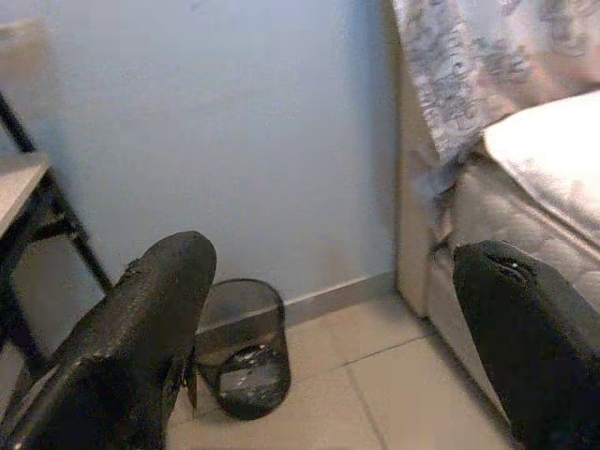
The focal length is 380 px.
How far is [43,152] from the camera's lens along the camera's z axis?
69.2cm

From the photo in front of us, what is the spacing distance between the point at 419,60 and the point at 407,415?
727 mm

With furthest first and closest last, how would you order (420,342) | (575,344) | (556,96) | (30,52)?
(420,342), (556,96), (30,52), (575,344)

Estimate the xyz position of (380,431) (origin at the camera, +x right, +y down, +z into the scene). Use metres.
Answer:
(0.159, 0.442, 0.830)

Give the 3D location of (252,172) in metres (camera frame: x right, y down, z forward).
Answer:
(-0.116, -0.120, 0.838)

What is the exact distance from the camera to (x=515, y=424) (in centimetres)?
7.7

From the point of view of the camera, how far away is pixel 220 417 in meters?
0.90

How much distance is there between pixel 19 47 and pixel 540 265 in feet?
2.62

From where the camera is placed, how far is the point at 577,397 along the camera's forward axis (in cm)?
6.1

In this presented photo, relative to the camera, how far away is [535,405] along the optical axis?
0.07 metres

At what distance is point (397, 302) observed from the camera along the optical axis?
42.66 inches

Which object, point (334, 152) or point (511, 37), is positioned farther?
point (334, 152)

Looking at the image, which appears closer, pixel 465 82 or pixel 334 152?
pixel 465 82

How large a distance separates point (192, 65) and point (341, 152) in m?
0.36

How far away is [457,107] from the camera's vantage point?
0.67 metres

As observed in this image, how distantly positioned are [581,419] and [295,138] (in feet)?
2.64

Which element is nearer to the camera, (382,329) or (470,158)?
(470,158)

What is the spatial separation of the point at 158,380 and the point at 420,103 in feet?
2.27

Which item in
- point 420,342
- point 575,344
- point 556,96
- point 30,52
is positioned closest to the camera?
point 575,344

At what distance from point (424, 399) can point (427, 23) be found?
0.77 meters

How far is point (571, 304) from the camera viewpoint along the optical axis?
0.224 feet

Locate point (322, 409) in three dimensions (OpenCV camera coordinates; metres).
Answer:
(0.036, 0.417, 0.880)

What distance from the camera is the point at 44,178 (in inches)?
25.65
